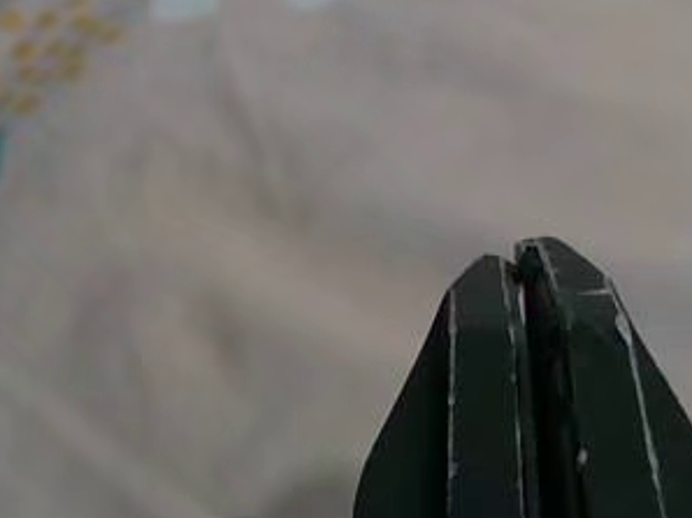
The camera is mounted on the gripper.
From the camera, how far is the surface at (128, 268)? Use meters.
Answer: 0.191
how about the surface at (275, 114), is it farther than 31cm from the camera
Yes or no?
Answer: no
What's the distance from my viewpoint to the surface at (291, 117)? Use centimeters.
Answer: 21.4
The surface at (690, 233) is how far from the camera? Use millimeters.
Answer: 175
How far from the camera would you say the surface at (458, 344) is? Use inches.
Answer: 3.3
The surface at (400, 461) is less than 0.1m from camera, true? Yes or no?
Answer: yes
